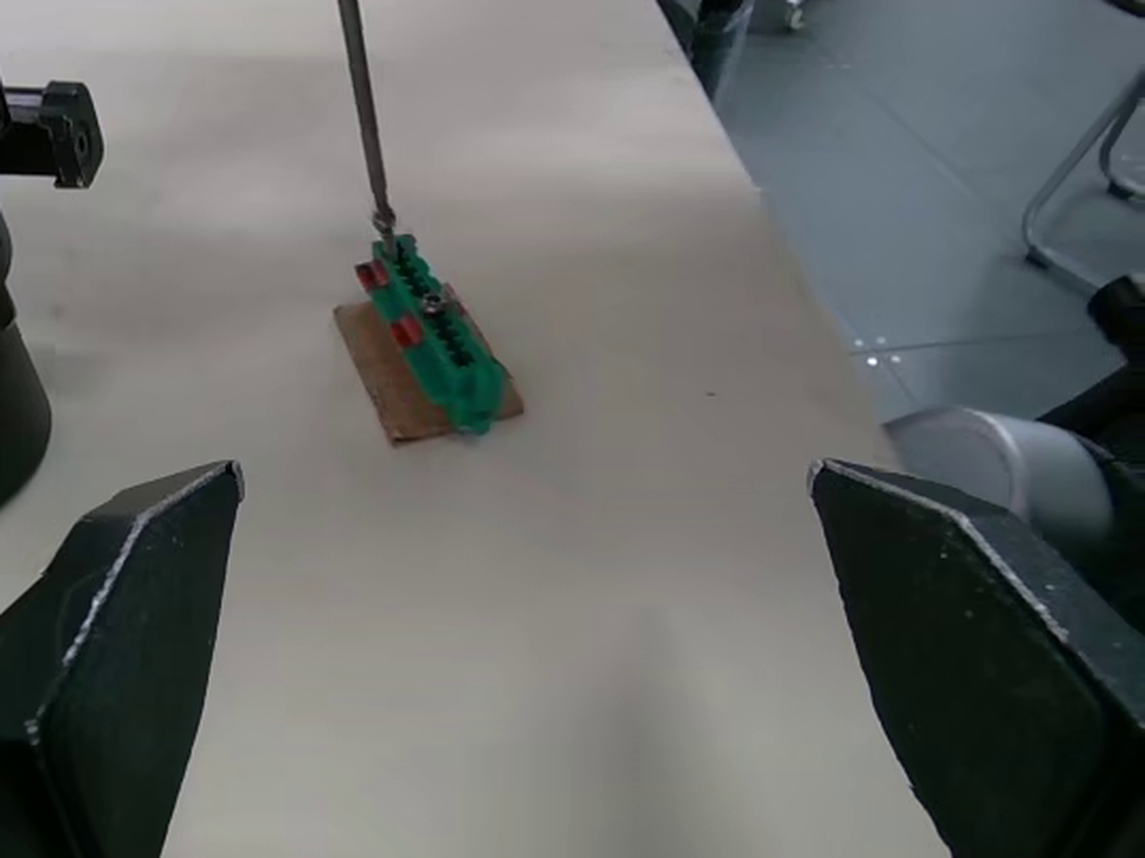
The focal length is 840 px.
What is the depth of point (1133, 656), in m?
0.061
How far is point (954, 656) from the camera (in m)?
0.073
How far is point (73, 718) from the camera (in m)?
0.060
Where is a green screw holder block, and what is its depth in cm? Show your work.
Pixel: (456, 373)
Edge pixels: (405, 354), (465, 314)
Apparent span = √((465 − 405)² + (354 − 314)²) = 72 px
Physical span ≈ 1.4 cm
Distance from the camera = focal length × physical span / apparent span = 840 × 1.4 / 72 = 16.3 cm
